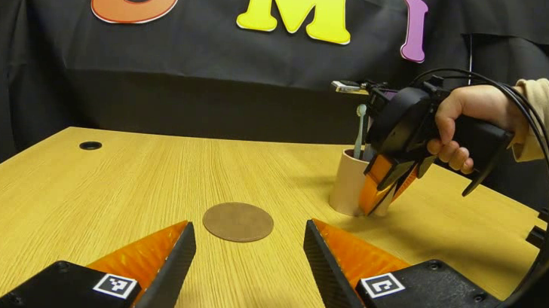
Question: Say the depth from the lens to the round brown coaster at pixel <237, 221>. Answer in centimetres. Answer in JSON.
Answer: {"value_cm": 29.2}

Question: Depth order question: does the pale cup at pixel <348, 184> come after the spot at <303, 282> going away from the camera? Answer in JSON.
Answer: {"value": true}

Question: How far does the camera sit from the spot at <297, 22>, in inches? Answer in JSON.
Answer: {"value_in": 22.7}

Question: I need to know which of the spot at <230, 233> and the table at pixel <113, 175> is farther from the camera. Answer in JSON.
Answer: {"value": "table at pixel <113, 175>"}

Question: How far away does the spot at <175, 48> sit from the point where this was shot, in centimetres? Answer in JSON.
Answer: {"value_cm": 50.4}

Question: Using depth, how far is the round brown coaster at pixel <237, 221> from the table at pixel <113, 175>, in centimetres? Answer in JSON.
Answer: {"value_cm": 22.1}

